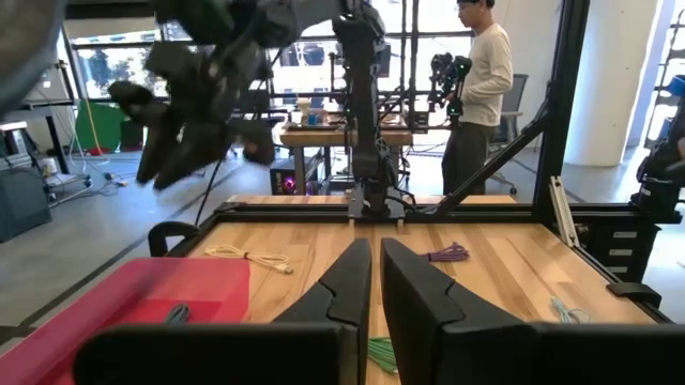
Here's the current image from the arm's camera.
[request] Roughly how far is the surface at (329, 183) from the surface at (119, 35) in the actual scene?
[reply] 3.79 m
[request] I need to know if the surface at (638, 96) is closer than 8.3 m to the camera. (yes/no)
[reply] yes
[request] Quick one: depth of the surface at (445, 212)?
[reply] 0.76 m
